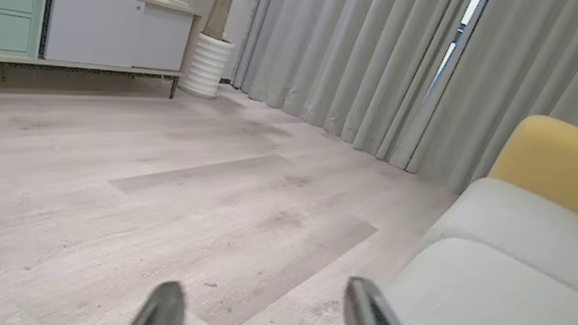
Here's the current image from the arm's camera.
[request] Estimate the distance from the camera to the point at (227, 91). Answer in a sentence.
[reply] It's roughly 3.73 m from the lens.
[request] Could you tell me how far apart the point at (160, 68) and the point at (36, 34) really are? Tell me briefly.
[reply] Estimated: 0.76 m.
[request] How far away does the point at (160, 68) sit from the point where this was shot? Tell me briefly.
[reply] Roughly 2.73 m from the viewpoint.
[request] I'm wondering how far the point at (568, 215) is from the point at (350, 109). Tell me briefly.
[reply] Just about 1.78 m.
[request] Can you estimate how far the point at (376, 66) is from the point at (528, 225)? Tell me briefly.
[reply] 2.05 m
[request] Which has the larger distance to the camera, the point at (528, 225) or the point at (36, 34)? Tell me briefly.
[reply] Farther: the point at (36, 34)
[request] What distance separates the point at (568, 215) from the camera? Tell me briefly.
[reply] Depth: 2.03 m.
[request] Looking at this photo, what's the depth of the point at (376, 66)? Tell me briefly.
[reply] Roughly 3.48 m from the viewpoint.
